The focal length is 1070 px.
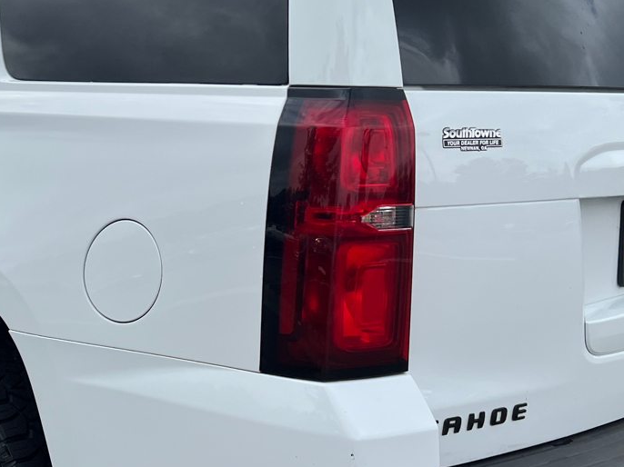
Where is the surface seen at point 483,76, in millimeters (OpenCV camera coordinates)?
(308, -287, 2034)

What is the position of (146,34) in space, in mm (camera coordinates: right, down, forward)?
(-315, -382, 2024)

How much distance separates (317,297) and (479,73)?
0.57 m

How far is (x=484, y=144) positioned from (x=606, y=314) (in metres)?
0.52

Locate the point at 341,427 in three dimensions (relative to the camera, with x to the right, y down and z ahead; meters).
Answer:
(0.04, 0.31, 1.70)

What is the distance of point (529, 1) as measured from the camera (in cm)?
221

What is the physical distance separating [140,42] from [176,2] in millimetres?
102

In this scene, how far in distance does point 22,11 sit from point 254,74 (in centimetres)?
68

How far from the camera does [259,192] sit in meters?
1.78

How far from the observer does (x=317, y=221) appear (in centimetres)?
175

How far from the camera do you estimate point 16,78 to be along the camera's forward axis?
86.2 inches

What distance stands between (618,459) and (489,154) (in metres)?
0.68

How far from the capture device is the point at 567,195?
207cm

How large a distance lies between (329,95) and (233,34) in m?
0.24

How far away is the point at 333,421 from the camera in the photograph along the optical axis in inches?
67.1

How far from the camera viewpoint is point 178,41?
197 cm

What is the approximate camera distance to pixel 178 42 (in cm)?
197

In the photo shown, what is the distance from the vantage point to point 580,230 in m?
2.12
